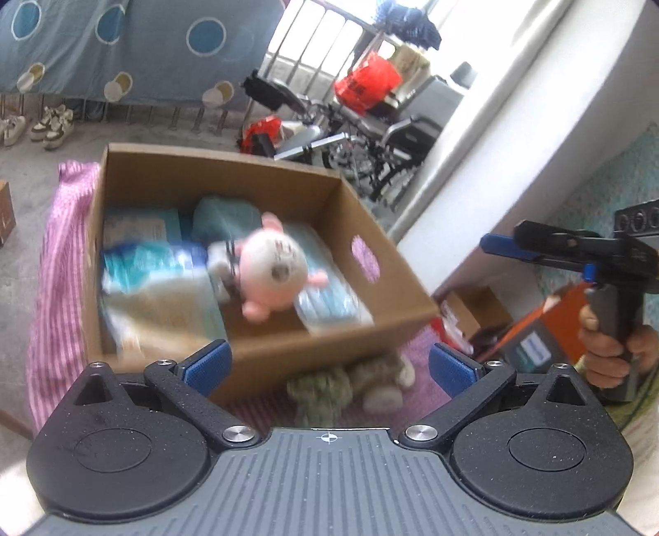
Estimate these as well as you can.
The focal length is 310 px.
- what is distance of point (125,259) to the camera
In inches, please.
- Roughly 11.1 inches.
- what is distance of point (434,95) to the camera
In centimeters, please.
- Roughly 142.5 centimeters.
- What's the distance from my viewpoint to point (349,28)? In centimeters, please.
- Roughly 136.7 centimeters.
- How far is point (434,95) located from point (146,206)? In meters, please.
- Roughly 1.601 meters.
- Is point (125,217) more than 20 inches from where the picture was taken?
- Nope.
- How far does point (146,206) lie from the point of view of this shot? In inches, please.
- Roughly 14.3 inches.
